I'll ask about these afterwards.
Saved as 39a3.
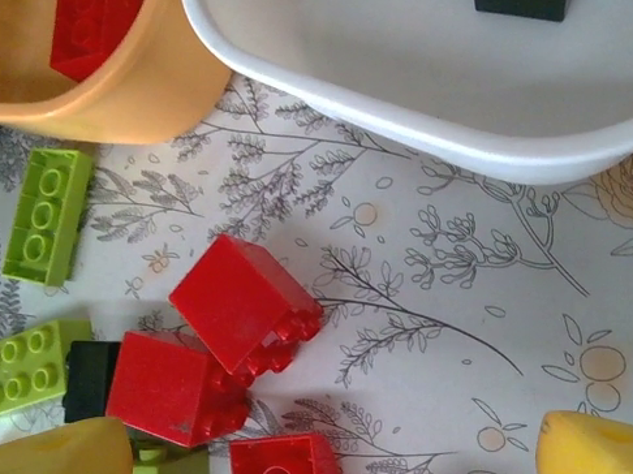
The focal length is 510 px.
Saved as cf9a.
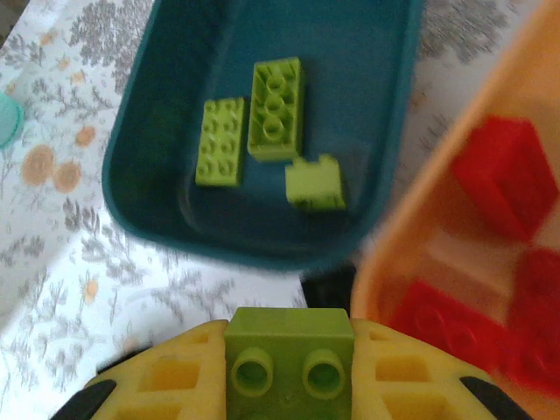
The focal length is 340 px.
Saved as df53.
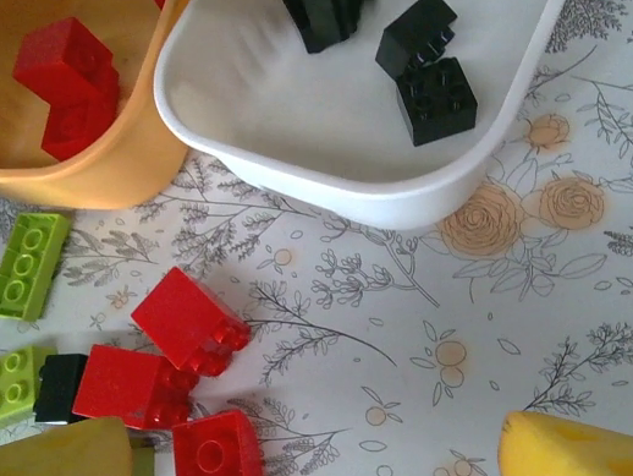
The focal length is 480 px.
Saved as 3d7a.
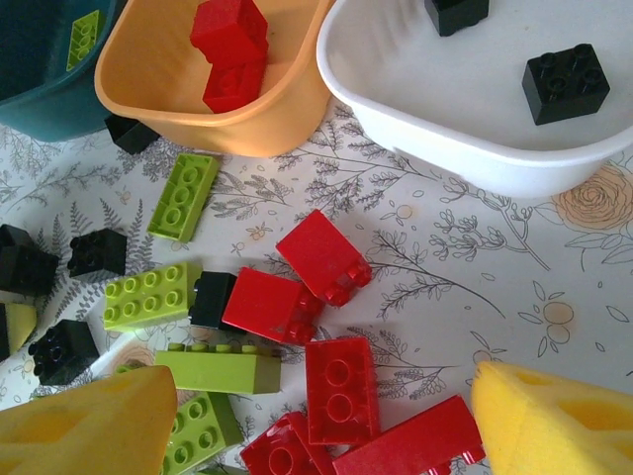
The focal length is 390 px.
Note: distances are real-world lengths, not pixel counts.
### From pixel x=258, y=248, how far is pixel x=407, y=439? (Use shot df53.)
4.6 inches

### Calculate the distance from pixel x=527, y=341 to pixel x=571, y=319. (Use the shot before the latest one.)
0.8 inches

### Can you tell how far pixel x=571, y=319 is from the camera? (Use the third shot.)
7.9 inches

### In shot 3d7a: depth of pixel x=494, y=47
9.5 inches

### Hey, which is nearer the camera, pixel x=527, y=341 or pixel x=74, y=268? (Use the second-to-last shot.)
pixel x=527, y=341

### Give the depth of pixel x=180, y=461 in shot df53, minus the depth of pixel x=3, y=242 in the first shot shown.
-2.7 inches

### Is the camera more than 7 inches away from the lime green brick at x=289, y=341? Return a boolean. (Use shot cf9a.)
false

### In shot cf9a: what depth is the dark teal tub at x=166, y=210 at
9.2 inches

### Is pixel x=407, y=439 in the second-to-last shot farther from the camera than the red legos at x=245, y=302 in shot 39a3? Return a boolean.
true

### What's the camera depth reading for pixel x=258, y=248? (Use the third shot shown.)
9.9 inches

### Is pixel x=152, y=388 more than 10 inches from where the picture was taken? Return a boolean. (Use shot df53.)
false

